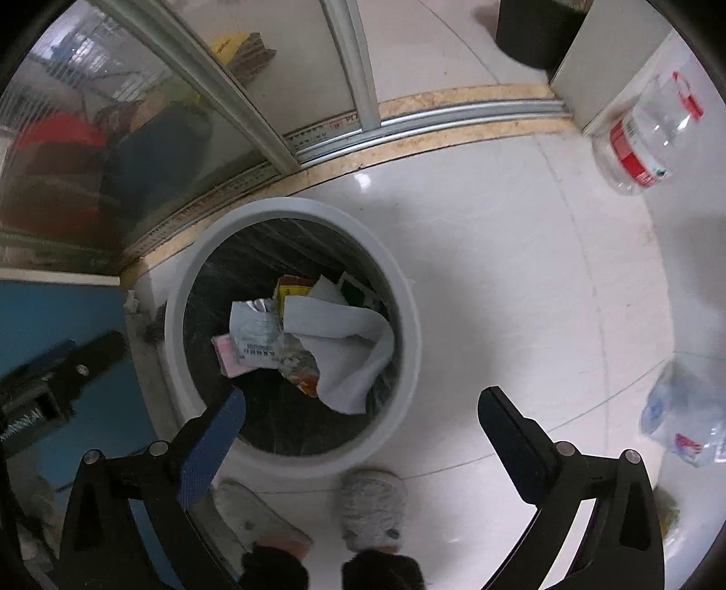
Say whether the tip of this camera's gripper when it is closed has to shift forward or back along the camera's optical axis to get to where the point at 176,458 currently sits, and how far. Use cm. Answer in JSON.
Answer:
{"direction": "back", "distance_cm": 7.0}

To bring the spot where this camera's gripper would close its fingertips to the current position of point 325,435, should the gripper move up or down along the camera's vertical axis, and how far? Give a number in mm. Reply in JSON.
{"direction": "down", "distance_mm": 88}

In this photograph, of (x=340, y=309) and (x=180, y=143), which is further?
(x=180, y=143)

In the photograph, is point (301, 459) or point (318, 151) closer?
point (301, 459)

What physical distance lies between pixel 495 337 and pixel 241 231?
408 millimetres

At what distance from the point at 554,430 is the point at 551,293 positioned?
0.268m

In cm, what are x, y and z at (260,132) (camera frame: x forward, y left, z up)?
(34.2, 15.0, 26.6)

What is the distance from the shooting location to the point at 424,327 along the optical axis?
44.9 centimetres

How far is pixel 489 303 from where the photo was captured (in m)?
0.433

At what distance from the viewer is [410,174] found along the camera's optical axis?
0.450 metres

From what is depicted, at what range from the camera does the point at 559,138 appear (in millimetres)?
400

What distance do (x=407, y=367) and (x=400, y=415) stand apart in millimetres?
38

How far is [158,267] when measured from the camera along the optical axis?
0.530 m

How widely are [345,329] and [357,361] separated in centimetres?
3.2

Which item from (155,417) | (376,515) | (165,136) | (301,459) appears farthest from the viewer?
(155,417)

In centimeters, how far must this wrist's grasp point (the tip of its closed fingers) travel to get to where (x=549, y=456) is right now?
8.9

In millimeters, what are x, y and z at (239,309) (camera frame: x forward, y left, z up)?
(283, 130, 0)

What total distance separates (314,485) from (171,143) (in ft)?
2.157

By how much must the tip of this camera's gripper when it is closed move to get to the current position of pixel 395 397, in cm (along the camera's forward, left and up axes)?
(6.9, -2.5, -2.9)

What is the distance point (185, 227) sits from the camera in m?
0.515

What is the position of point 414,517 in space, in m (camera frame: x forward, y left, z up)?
(0.446, -0.110, -0.423)

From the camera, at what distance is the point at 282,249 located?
27.1 centimetres

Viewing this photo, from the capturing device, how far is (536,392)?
0.419 meters

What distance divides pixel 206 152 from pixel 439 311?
47.1cm

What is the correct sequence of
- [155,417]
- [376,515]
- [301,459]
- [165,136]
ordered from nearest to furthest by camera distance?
1. [301,459]
2. [165,136]
3. [376,515]
4. [155,417]

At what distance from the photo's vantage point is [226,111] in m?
0.270

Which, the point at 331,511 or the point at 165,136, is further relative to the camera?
the point at 331,511
